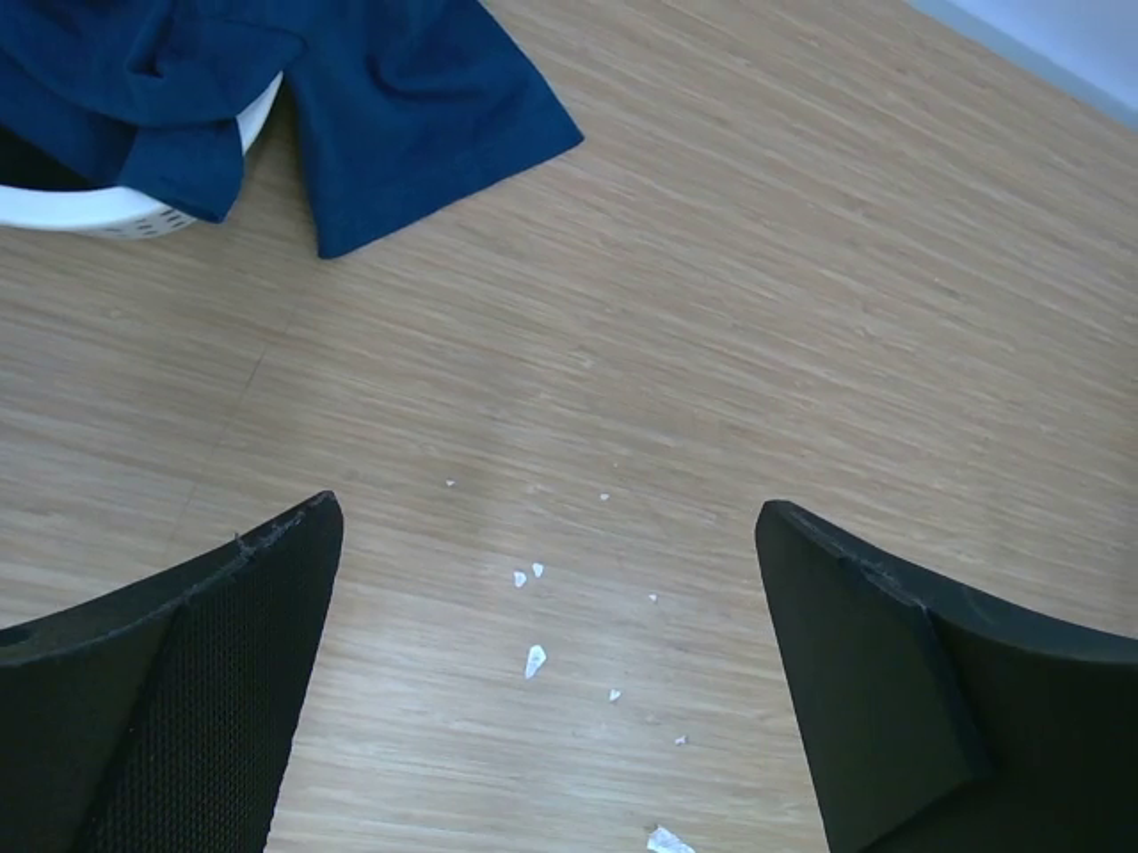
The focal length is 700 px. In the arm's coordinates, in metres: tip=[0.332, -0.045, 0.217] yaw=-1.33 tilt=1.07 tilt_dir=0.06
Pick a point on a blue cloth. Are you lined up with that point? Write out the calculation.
Blue cloth: at (424, 107)
Spot straight below the gripper: (430, 532)
Error right in the picture ≈ -0.013 m
Error up in the picture ≈ 0.207 m
Picture right, in the arm's axes = (cos(yaw), sin(yaw)) = (cos(-1.33), sin(-1.33)) = (0.238, -0.971)
Picture up, in the arm's axes = (-sin(yaw), cos(yaw)) = (0.971, 0.238)
Move = error right × picture right + error up × picture up = -0.013 × (0.238, -0.971) + 0.207 × (0.971, 0.238) = (0.198, 0.062) m
Goal = tip + move = (0.332, -0.045) + (0.198, 0.062) = (0.530, 0.017) m
Length of the move = √(0.198² + 0.062²) = 0.207 m
Lined up (within 0.02 m)? 0.207 ≥ 0.02, so no
